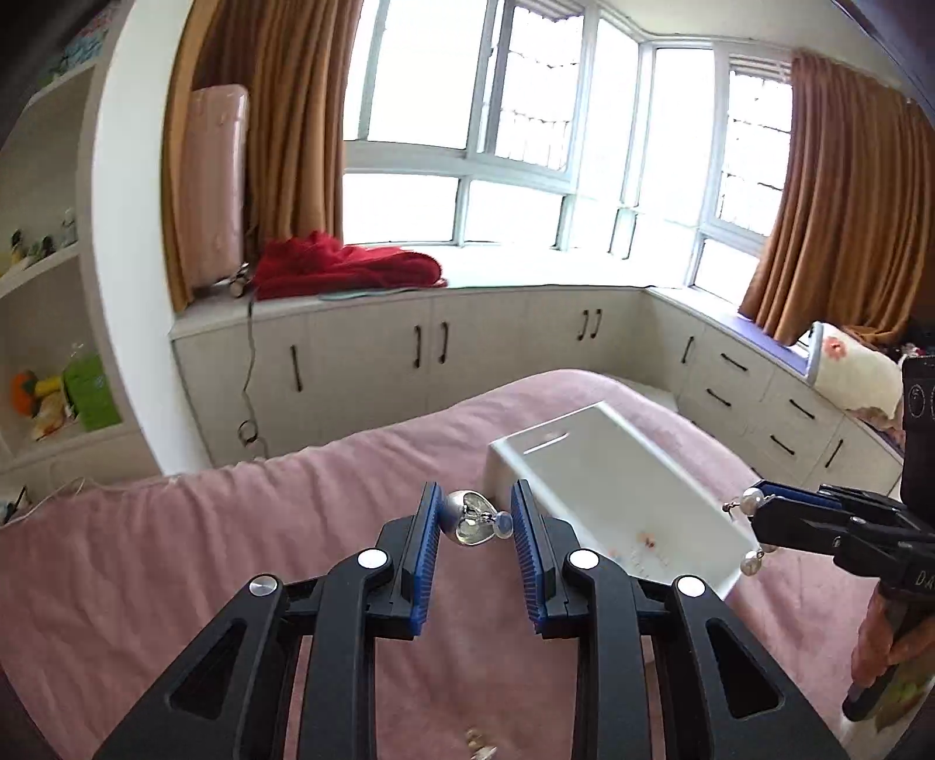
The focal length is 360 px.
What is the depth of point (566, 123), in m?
1.461
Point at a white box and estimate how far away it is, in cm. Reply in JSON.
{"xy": [614, 468], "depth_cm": 45.1}
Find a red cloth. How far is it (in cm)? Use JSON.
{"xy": [344, 266], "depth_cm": 86.6}
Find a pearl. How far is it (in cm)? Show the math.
Position in the image: (471, 519)
Edge pixels: (469, 490), (481, 544)
Span in the image = sqrt((481 - 469)^2 + (544 - 490)^2) = 55 px
Real span: about 1.8 cm
Depth = focal length * real span / span in the image = 360 * 1.8 / 55 = 11.8 cm
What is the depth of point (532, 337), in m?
1.243
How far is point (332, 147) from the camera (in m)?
0.936
